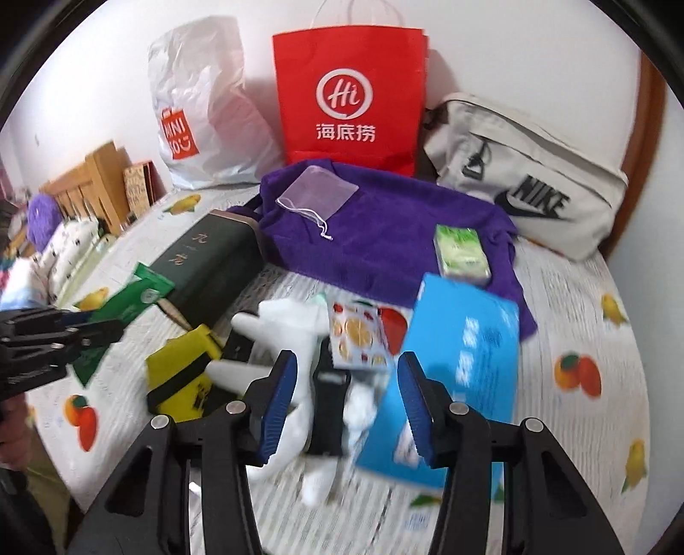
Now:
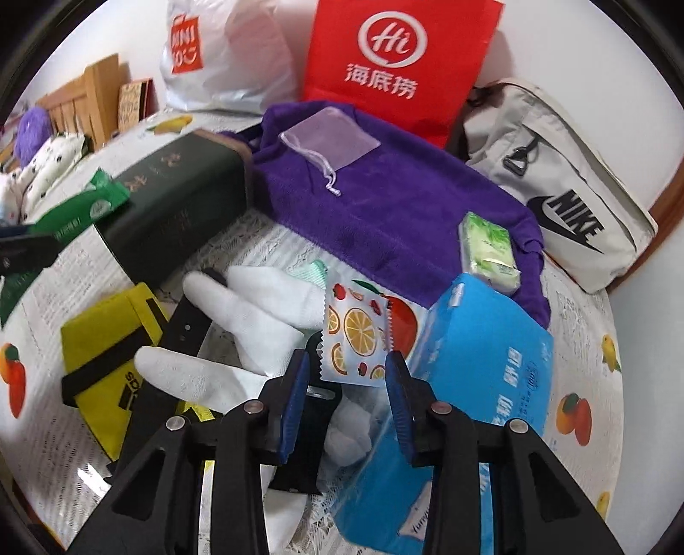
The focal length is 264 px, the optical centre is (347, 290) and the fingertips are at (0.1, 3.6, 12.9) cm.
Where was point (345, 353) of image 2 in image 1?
[349, 348]
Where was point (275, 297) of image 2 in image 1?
[296, 317]
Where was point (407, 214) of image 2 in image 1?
[388, 241]
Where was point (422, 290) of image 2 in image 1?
[404, 296]
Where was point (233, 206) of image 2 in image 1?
[253, 264]
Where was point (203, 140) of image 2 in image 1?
[218, 218]
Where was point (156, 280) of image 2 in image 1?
[208, 324]
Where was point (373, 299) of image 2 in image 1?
[366, 310]
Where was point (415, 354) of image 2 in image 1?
[404, 343]
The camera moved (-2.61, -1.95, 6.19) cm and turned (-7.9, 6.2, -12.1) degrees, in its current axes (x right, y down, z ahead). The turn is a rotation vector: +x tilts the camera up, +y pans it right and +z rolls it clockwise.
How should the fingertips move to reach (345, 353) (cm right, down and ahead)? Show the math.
In image 1: (349, 348)
Lens distortion: small
Without the rotation = (349, 348) rotated by (7.9, -6.2, 12.1) degrees = (312, 307)
Disparity in y = 307 - 353 = -46 px
Pixels from centre = 307 - 290 = 17 px
Depth = (focal length · move down - pixels from centre · move ahead) / disparity = (264 · (-1.95) - 17 · 6.19) / (-46) = (-514.8 - 105.23) / (-46) = -620.03 / (-46) = 13.5 cm
Right of the camera = (x - centre x) · depth / focal length = (345 - 347) · 13.5 / 264 = -0.1 cm
Down from the camera = (y - centre y) · depth / focal length = (353 - 290) · 13.5 / 264 = 3.2 cm
From the fingertips = (right, down, depth) - fingertips = (-0.1, 3.2, 13.5) - (0.1, 3.6, 12.9) = (-0.2, -0.4, 0.6) cm
Between the fingers? maybe
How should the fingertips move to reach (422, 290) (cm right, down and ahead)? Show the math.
In image 1: (404, 296)
Lens distortion: small
Without the rotation = (404, 296) rotated by (7.9, -6.2, 12.1) degrees = (376, 269)
Disparity in x = 376 - 422 = -46 px
Pixels from centre = 376 - 347 = 29 px
Depth = (focal length · move right - pixels from centre · move ahead) / disparity = (264 · (-2.61) - 29 · 6.19) / (-46) = (-689.04 - 179.51) / (-46) = -868.55 / (-46) = 18.9 cm
Right of the camera = (x - centre x) · depth / focal length = (422 - 347) · 18.9 / 264 = 5.4 cm
Down from the camera = (y - centre y) · depth / focal length = (290 - 290) · 18.9 / 264 = 0.0 cm
From the fingertips = (right, down, depth) - fingertips = (5.4, 0.0, 18.9) - (0.1, 3.6, 12.9) = (5.3, -3.6, 6.0) cm
Between the fingers? no
